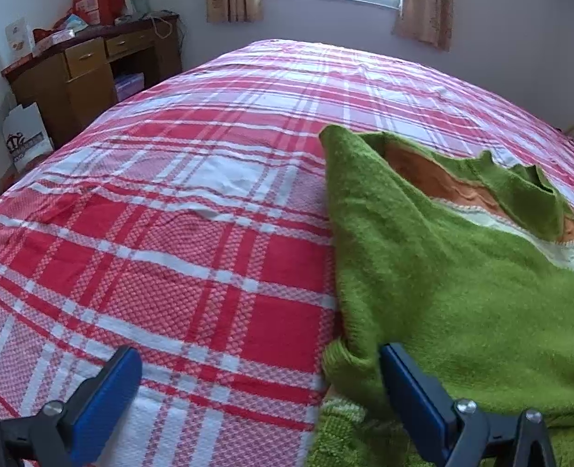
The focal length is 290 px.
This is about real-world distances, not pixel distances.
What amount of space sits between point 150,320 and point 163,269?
29mm

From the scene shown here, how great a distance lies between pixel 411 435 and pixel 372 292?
0.196 feet

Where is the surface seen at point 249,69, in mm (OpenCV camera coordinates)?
(-64, -322, 481)

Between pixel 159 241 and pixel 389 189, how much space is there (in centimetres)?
13.2

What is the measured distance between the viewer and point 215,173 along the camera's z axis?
195 mm

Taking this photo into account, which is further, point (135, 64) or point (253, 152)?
point (135, 64)

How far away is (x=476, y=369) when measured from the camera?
0.307ft

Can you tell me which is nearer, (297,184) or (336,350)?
(336,350)

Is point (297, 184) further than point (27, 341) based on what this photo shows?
Yes

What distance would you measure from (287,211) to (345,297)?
76mm

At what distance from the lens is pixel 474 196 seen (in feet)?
0.685

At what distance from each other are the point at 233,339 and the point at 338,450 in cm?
6.3

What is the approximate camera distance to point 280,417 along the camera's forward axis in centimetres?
9.1

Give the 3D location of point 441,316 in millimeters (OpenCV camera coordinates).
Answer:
(72, 35, 112)

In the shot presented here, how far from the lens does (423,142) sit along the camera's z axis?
284 millimetres

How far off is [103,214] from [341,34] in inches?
80.23

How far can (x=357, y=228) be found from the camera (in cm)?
13.3

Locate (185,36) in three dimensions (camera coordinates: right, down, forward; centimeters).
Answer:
(-71.4, -155.4, 169.7)

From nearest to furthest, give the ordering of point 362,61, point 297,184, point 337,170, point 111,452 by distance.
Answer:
point 111,452
point 337,170
point 297,184
point 362,61

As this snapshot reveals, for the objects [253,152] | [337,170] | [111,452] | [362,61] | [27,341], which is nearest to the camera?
[111,452]

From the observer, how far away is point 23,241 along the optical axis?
13.3 centimetres

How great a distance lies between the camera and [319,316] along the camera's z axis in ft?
0.412

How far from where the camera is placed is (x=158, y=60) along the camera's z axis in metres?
1.549
